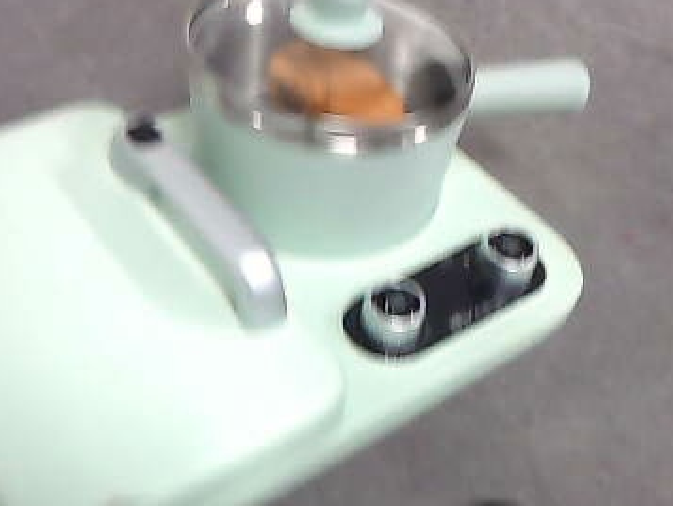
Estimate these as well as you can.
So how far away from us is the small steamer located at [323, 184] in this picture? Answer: 44.0 centimetres
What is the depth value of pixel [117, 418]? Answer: 36.1 centimetres
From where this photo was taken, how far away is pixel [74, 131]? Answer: 48.6 centimetres
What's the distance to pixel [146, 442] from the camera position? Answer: 35.6 centimetres
